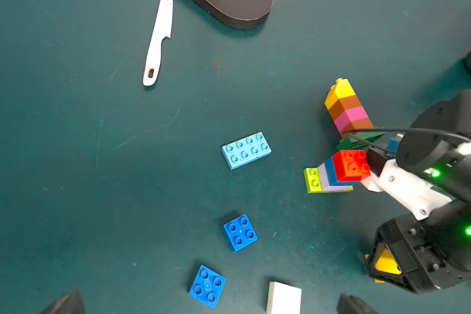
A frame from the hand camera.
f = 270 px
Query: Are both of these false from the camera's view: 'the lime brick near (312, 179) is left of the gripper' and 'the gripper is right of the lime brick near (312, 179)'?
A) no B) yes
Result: B
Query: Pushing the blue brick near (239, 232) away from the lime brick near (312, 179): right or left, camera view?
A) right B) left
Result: B
